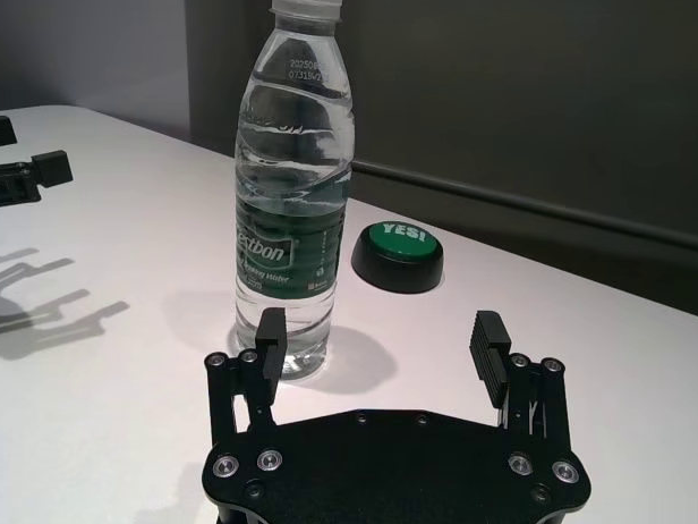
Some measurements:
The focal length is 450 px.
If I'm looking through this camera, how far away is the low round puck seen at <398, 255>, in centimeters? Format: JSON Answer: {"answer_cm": 40.3}
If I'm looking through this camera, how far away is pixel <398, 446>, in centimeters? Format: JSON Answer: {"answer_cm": 10.6}
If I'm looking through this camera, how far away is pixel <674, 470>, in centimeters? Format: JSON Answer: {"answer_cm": 28.1}
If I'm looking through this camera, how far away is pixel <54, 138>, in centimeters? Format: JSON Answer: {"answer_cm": 62.4}
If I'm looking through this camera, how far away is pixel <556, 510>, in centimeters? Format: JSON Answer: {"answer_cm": 9.3}
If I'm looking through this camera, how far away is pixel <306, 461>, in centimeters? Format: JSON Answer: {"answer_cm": 10.3}
